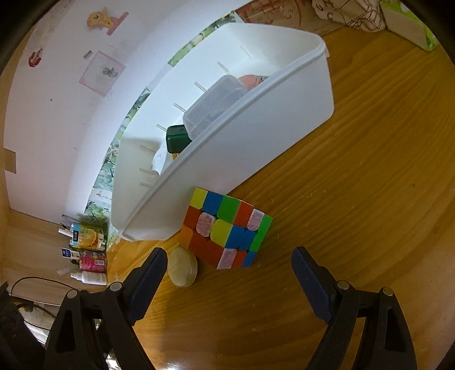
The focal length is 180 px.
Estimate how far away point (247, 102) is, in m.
0.101
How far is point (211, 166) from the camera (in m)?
0.147
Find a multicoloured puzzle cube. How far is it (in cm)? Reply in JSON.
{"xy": [223, 229], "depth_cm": 12.5}
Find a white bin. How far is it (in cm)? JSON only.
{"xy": [293, 102], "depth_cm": 11.2}
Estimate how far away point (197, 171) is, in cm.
14.5
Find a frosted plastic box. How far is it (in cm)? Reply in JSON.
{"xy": [228, 90], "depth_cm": 11.1}
